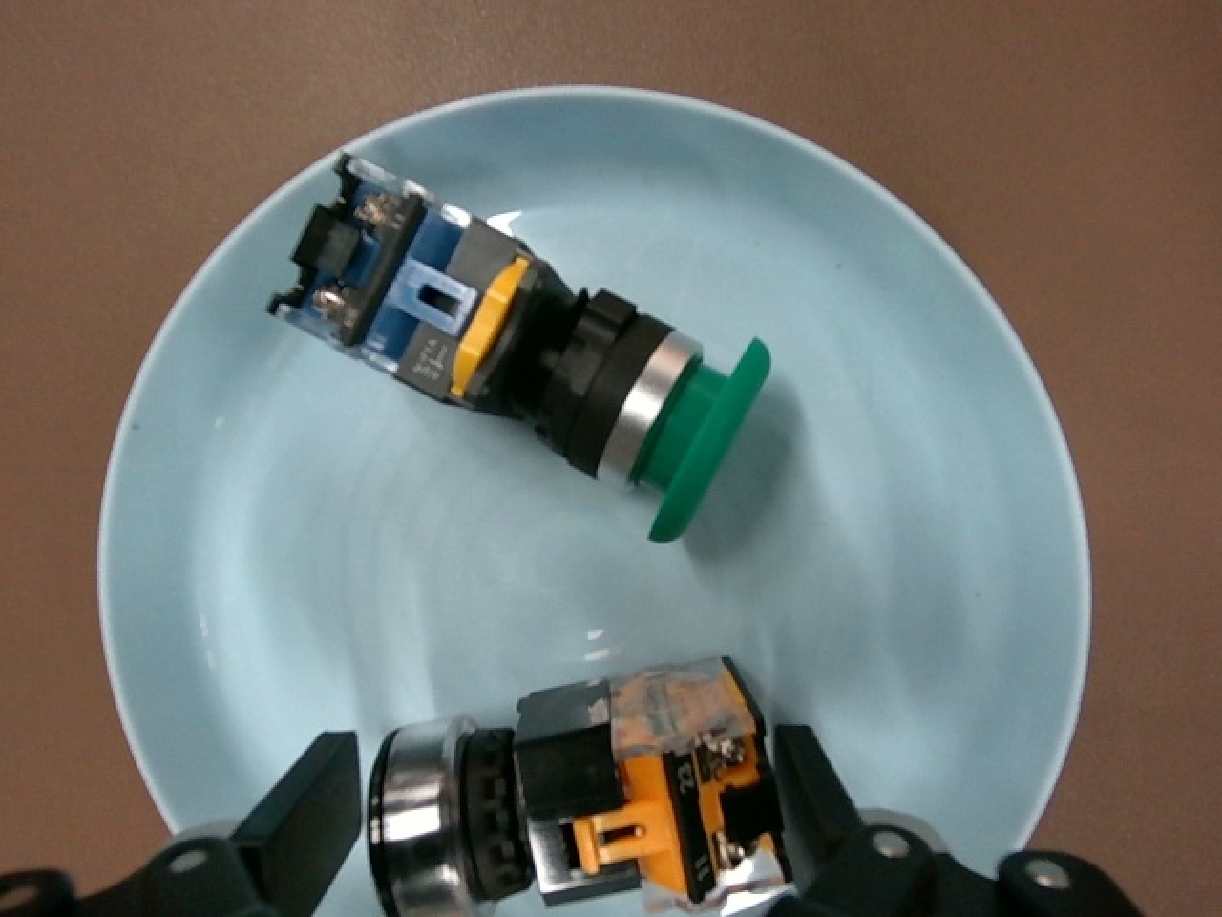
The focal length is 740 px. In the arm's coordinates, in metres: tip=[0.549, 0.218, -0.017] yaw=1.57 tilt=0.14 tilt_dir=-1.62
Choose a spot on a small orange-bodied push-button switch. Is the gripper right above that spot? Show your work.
Small orange-bodied push-button switch: at (592, 803)
Where the gripper would land: (570, 746)
Offset right in the picture ≈ 0.013 m
Offset up in the picture ≈ 0.012 m (measured in the arm's xy plane; from this camera angle, the point appears below the landing spot)
Picture right, in the arm's axes = (cos(yaw), sin(yaw)) = (cos(1.57), sin(1.57)) = (0.001, 1.000)
Picture up, in the arm's axes = (-sin(yaw), cos(yaw)) = (-1.000, 0.001)
Move = offset right · picture right + offset up · picture up = 0.013 · (0.001, 1.000) + 0.012 · (-1.000, 0.001) = (-0.012, 0.013) m
Goal = tip + move = (0.549, 0.218) + (-0.012, 0.013) = (0.537, 0.231) m
Length of the move = √((-0.012)² + 0.013²) = 0.018 m
Lined up (within 0.02 m)? 0.018 < 0.02, so yes
